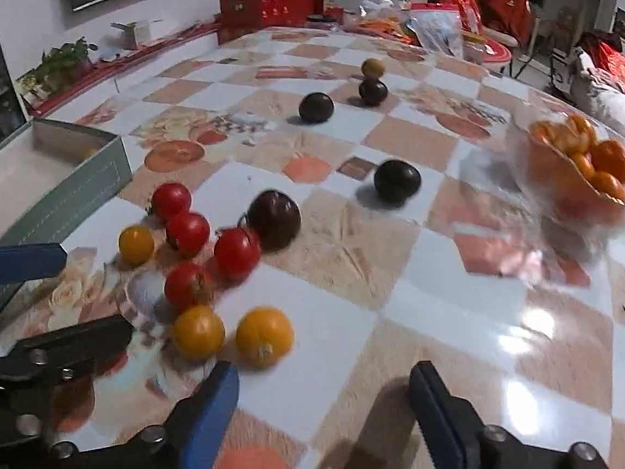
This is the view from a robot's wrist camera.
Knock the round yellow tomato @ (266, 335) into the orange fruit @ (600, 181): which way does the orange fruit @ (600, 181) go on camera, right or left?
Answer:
Right
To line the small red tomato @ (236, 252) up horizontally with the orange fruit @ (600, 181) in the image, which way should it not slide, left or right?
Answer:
Left
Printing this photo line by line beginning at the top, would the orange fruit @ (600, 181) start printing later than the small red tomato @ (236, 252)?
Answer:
No
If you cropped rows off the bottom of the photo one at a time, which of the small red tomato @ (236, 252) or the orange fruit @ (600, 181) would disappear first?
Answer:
The small red tomato
